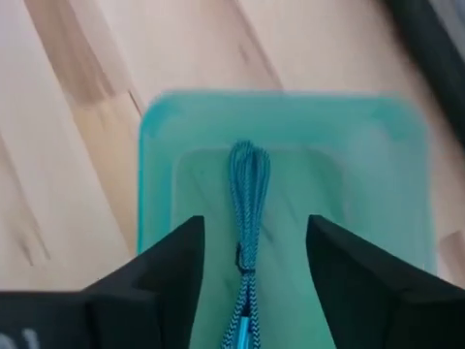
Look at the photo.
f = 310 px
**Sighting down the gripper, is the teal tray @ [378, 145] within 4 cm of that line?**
No

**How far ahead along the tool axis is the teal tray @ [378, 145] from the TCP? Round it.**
4 in forward.

